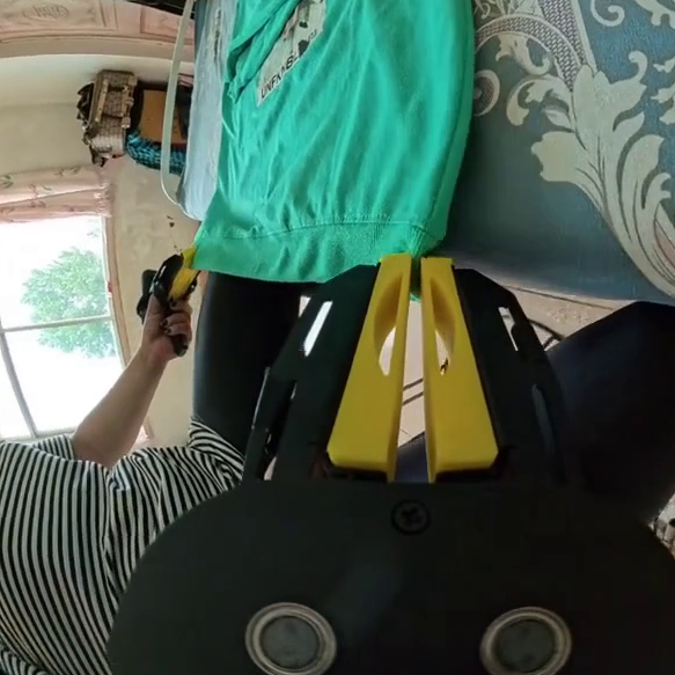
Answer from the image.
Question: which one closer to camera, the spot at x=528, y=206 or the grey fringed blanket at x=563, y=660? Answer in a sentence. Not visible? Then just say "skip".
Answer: skip

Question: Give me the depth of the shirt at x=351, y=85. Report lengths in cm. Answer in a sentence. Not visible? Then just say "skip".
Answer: In this image, the depth of the shirt at x=351, y=85 is roughly 31.1 centimeters.

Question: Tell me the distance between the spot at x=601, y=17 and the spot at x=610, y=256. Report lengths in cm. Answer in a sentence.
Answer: A string stretched from the spot at x=601, y=17 to the spot at x=610, y=256 would measure 18.2 centimeters.

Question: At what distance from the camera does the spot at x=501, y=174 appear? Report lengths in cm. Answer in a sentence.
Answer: The camera sees the spot at x=501, y=174 at a depth of 21.1 centimeters.

